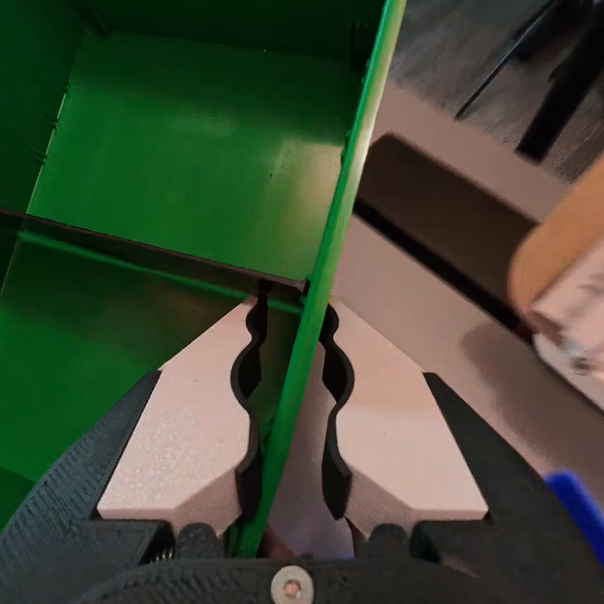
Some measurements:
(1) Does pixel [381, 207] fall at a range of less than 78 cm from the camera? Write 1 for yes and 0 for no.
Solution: 1
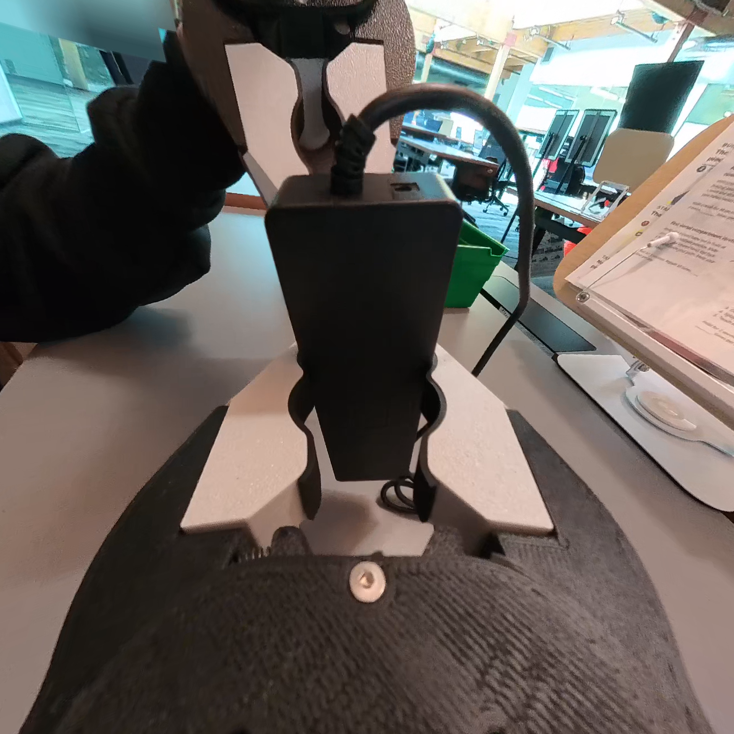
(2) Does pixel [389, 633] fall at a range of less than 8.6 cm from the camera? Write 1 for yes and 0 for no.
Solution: 1
